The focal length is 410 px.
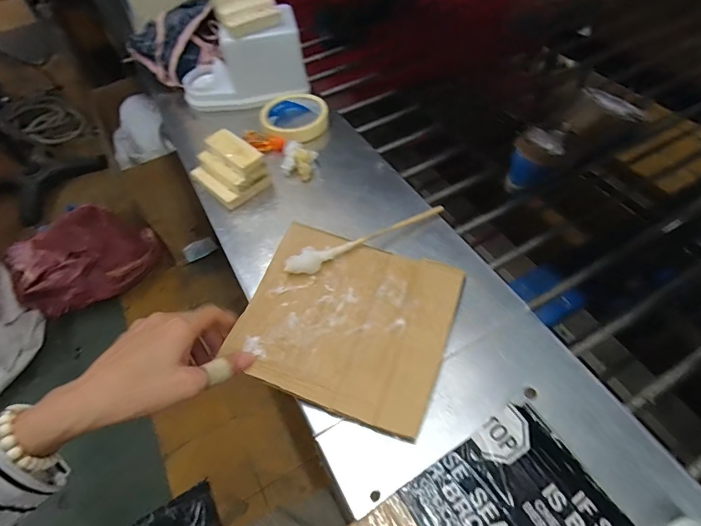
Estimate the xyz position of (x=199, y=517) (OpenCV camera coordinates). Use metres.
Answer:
(-0.191, 0.321, 0.519)

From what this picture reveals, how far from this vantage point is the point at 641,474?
1.049ft

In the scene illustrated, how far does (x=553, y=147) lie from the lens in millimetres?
523

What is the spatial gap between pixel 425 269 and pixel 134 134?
1.231 metres

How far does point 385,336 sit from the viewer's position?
1.282ft

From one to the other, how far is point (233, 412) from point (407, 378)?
0.910m

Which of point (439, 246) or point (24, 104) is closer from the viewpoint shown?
point (439, 246)

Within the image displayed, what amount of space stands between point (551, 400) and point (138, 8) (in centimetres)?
83.2

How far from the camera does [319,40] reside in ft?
2.774

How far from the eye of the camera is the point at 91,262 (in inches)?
54.06

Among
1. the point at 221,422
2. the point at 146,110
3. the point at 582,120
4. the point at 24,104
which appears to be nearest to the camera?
the point at 582,120

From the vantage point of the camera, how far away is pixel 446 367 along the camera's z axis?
379mm

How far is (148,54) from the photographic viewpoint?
0.682 meters

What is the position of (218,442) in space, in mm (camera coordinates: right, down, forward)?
(-360, 491, 1126)

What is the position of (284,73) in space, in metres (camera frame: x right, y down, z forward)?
(-0.102, -0.291, 0.632)

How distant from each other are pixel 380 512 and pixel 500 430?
11.6cm

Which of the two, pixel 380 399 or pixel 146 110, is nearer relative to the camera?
pixel 380 399

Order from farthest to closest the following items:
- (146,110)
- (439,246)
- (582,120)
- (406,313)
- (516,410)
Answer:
(146,110) → (582,120) → (439,246) → (406,313) → (516,410)

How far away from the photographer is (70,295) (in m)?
1.369

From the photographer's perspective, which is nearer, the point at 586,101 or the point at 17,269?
the point at 586,101

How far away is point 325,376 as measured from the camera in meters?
0.373

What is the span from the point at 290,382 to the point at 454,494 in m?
0.159

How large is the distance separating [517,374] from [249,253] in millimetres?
317
